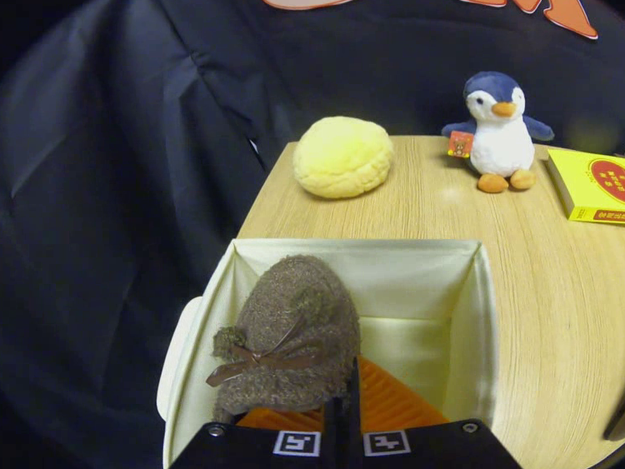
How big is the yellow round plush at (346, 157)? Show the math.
Actual span ~ 15.3 cm
Endpoints: (292, 157), (392, 157)
Span in the image = 392 - 292 = 100 px
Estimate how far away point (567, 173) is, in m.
0.350
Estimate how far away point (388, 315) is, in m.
0.266
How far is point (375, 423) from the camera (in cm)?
7.7
